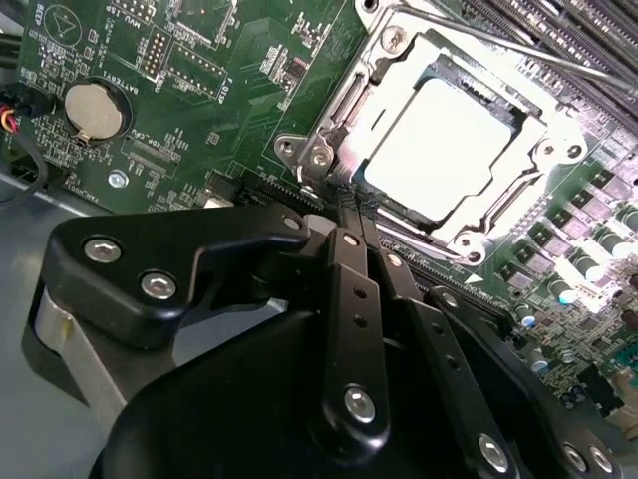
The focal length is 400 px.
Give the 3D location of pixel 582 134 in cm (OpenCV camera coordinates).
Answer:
(9.9, -3.8, 14.5)

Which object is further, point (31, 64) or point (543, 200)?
point (543, 200)

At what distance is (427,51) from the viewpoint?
12.7 cm

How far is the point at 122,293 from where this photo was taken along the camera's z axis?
0.217 feet

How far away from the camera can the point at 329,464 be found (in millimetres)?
59

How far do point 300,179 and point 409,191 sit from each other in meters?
0.042

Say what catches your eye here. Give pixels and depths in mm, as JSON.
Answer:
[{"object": "thin metal locking lever", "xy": [517, 50], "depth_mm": 131}, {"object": "coin battery", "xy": [97, 109], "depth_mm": 139}, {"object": "cpu cover", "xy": [542, 136], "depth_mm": 142}, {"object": "screw", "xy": [320, 154], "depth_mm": 146}]

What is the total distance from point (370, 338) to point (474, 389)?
0.075 feet

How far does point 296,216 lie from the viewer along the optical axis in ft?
0.390

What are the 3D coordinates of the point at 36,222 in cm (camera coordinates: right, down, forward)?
(-10.5, -0.6, 14.6)

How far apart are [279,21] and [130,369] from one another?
11.5 centimetres

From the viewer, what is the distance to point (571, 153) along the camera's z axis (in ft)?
0.490

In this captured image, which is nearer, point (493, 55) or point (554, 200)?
point (493, 55)

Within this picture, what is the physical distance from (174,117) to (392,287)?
3.98 inches

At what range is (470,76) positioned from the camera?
13.3 centimetres

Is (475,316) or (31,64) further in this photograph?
(31,64)

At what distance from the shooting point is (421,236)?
0.163 m

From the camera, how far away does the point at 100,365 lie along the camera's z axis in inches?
2.50
